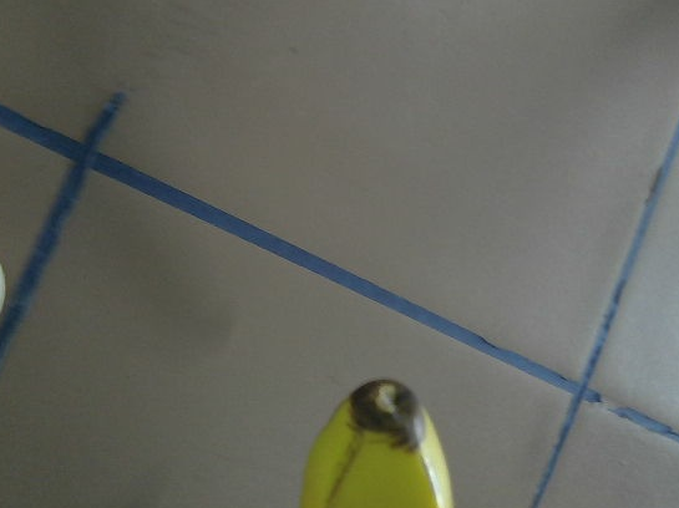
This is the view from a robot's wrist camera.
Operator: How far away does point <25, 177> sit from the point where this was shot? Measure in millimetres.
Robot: 295 millimetres.
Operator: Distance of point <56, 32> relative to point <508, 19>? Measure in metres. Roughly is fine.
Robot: 0.29 metres.
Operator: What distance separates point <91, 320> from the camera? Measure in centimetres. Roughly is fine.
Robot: 32 centimetres.
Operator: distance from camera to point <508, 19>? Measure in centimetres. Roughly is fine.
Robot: 40 centimetres.
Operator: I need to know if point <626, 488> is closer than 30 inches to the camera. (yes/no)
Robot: Yes.
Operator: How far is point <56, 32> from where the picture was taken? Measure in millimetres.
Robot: 292 millimetres.
